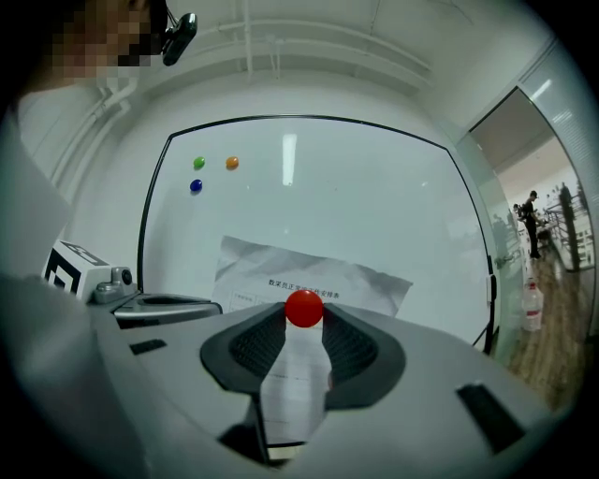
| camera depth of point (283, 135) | 324 millimeters. |
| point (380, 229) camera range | 287 millimeters. |
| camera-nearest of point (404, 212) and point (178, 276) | Point (178, 276). |
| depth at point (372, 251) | 273 millimeters. |
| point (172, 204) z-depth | 248 millimeters. |
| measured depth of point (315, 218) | 275 millimeters. |
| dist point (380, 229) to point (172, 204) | 467 millimeters. |
